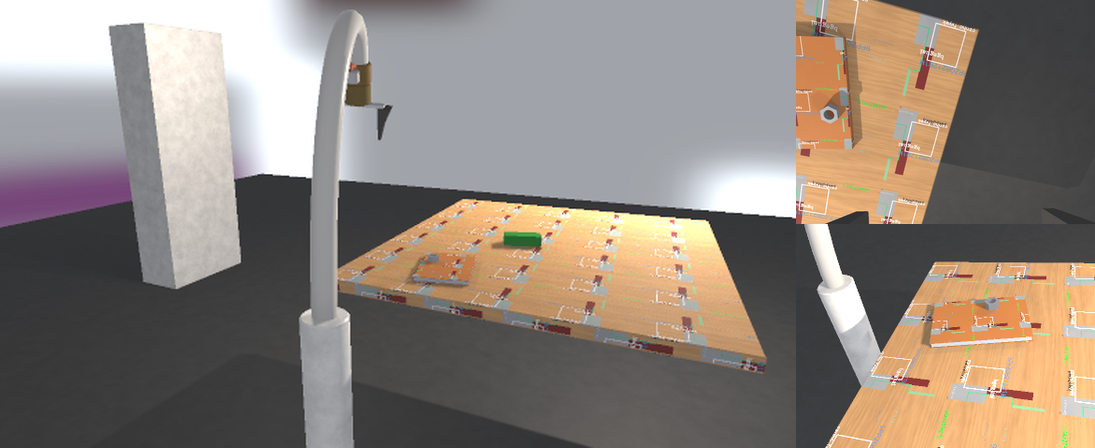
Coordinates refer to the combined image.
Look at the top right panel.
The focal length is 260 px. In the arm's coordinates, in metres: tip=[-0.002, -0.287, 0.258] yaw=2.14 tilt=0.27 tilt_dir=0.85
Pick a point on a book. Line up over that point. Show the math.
Book: pixel (821, 91)
Going straight down, the gripper lands at: (937, 87)
Gap right in the image: about -0.183 m
Gap up in the image: about 0.003 m
Image right, in the arm's axes = (cos(yaw), sin(yaw)) = (cos(2.14), sin(2.14)) = (-0.539, 0.842)
Image up, in the arm's axes = (-sin(yaw), cos(yaw)) = (-0.842, -0.539)
Move = gap right * image right + gap up * image up = -0.183 * (-0.539, 0.842) + 0.003 * (-0.842, -0.539) = (0.096, -0.156) m
New position = tip + move = (-0.002, -0.287) + (0.096, -0.156) = (0.094, -0.443) m
Distance to move = sqrt(0.096^2 + (-0.156)^2) = 0.183 m
Already lined up (within 0.02 m)? 0.183 >= 0.02, so no
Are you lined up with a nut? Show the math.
Nut: pixel (826, 116)
Going straight down, the gripper lands at: (937, 87)
Gap right in the image: about -0.179 m
Gap up in the image: about -0.037 m
Image right, in the arm's axes = (cos(yaw), sin(yaw)) = (cos(2.14), sin(2.14)) = (-0.539, 0.842)
Image up, in the arm's axes = (-sin(yaw), cos(yaw)) = (-0.842, -0.539)
Move = gap right * image right + gap up * image up = -0.179 * (-0.539, 0.842) + (-0.037) * (-0.842, -0.539) = (0.128, -0.131) m
New position = tip + move = (-0.002, -0.287) + (0.128, -0.131) = (0.126, -0.418) m
Distance to move = sqrt(0.128^2 + (-0.131)^2) = 0.183 m
Lined up (within 0.02 m)? 0.183 >= 0.02, so no
